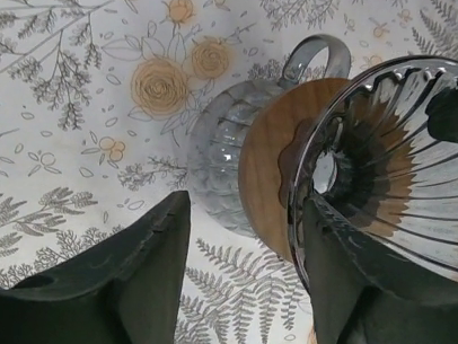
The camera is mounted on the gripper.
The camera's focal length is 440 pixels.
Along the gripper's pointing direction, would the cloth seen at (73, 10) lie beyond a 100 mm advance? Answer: Yep.
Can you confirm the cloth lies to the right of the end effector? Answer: Nope.
